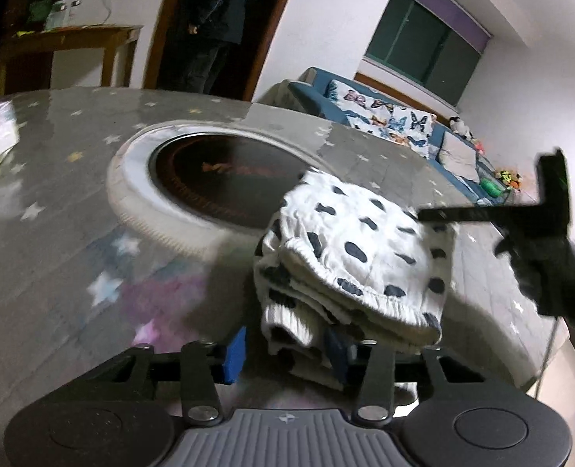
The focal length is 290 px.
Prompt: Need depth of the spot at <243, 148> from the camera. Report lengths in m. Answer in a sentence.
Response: From the viewpoint of this photo, the spot at <243, 148> is 0.372m away.

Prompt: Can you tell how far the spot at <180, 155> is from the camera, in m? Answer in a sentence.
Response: The camera is separated from the spot at <180, 155> by 0.310m.

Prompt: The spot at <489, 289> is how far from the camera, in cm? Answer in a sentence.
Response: Relative to the camera, the spot at <489, 289> sits at a depth of 32.6cm.

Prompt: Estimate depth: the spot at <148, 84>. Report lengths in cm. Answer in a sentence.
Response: From the viewpoint of this photo, the spot at <148, 84> is 181.1cm away.

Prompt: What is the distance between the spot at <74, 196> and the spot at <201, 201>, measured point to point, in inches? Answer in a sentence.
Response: Measured in 3D, the distance from the spot at <74, 196> to the spot at <201, 201> is 4.8in.

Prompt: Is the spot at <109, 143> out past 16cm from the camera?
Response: yes

